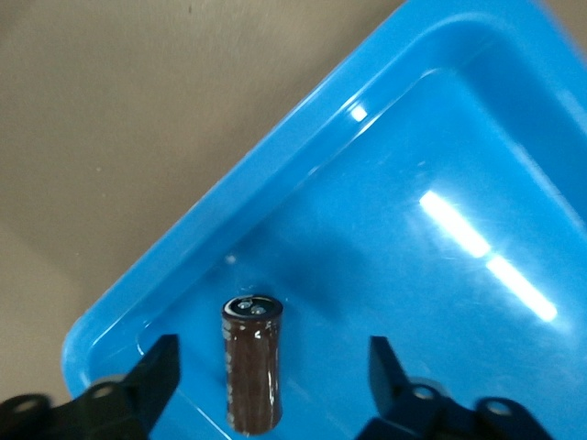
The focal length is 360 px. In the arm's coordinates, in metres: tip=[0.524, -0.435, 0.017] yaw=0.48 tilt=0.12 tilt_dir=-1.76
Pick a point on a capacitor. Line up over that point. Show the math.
Capacitor: at (253, 362)
Where the gripper would land: (274, 358)
Gap right in the picture ≈ -0.009 m
Gap up in the picture ≈ 0.000 m
Picture right, in the arm's axes = (cos(yaw), sin(yaw)) = (cos(0.48), sin(0.48)) = (0.887, 0.462)
Picture up, in the arm's axes = (-sin(yaw), cos(yaw)) = (-0.462, 0.887)
Move = gap right × picture right + gap up × picture up = -0.009 × (0.887, 0.462) + 0.000 × (-0.462, 0.887) = (-0.008, -0.004) m
Target = tip + move = (0.524, -0.435) + (-0.008, -0.004) = (0.516, -0.439) m
Distance to move = √((-0.008)² + (-0.004)²) = 0.009 m
Lined up already (within 0.02 m)? 0.009 < 0.02, so yes
